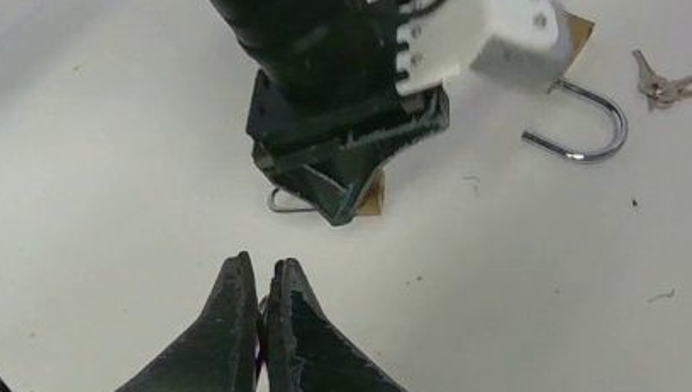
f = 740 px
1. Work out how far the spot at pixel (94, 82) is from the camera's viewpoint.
58.4 centimeters.
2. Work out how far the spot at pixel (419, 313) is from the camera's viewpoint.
46.4 centimeters.
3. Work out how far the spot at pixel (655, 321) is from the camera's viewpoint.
45.0 centimeters.
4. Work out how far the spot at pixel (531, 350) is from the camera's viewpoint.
44.7 centimeters.
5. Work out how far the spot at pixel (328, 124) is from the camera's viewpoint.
34.8 centimeters.
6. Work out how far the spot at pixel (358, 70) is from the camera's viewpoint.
33.8 centimeters.
